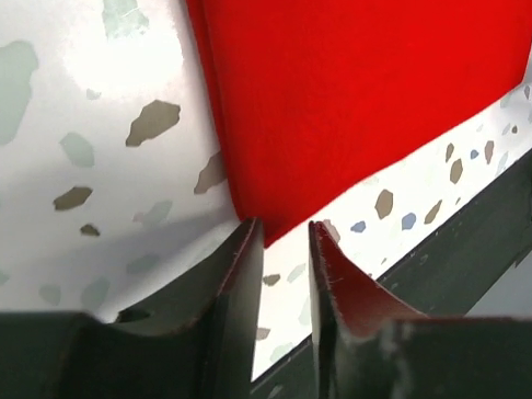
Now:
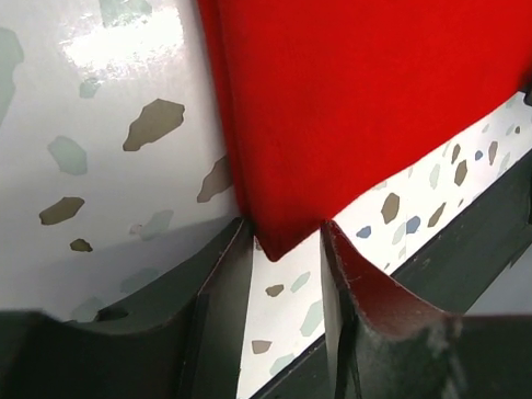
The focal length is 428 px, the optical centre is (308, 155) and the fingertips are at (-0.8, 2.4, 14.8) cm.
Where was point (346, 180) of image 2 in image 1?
[332, 176]
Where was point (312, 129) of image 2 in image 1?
[299, 128]
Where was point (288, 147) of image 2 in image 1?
[277, 143]
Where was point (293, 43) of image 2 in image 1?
[278, 49]
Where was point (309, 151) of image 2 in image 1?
[297, 148]
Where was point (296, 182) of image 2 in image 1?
[285, 176]
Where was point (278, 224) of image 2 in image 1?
[266, 216]
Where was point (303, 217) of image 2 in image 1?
[291, 210]
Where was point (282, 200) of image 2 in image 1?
[271, 193]
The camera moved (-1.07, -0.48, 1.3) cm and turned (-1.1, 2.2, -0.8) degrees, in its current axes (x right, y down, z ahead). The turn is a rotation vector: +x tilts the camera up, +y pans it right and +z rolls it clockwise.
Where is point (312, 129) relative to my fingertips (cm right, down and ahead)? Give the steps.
Same point in image 1: (299, 128)
Lens distortion: small
Corrected for the turn = (299, 128) rotated by (1.1, -2.2, 0.8) degrees = (283, 119)
Shift in x = 283 - 312 = -29 px
Pixels from centre = 283 - 308 = -25 px
Depth = (focal length * move right - pixels from centre * move ahead) / shift = (428 * (-1.07) - (-25) * 1.3) / (-29) = (-457.96 - (-32.5)) / (-29) = -425.46 / (-29) = 14.7 cm
Right of the camera = (x - centre x) * depth / focal length = (312 - 308) * 14.7 / 428 = 0.1 cm
Down from the camera = (y - centre y) * depth / focal length = (129 - 155) * 14.7 / 428 = -0.9 cm
Offset = (right, down, depth) - fingertips = (0.1, -0.9, 14.7) - (-0.8, 2.4, 14.8) = (0.9, -3.3, -0.1) cm
Between the fingers? no
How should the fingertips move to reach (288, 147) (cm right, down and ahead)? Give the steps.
Same point in image 1: (277, 143)
Lens distortion: small
Corrected for the turn = (277, 143) rotated by (1.1, -2.2, 0.8) degrees = (261, 134)
Shift in x = 261 - 288 = -27 px
Pixels from centre = 261 - 308 = -47 px
Depth = (focal length * move right - pixels from centre * move ahead) / shift = (428 * (-1.07) - (-47) * 1.3) / (-27) = (-457.96 - (-61.1)) / (-27) = -396.86 / (-27) = 14.7 cm
Right of the camera = (x - centre x) * depth / focal length = (288 - 308) * 14.7 / 428 = -0.7 cm
Down from the camera = (y - centre y) * depth / focal length = (147 - 155) * 14.7 / 428 = -0.3 cm
Offset = (right, down, depth) - fingertips = (-0.7, -0.3, 14.7) - (-0.8, 2.4, 14.8) = (0.1, -2.7, -0.1) cm
Between the fingers? no
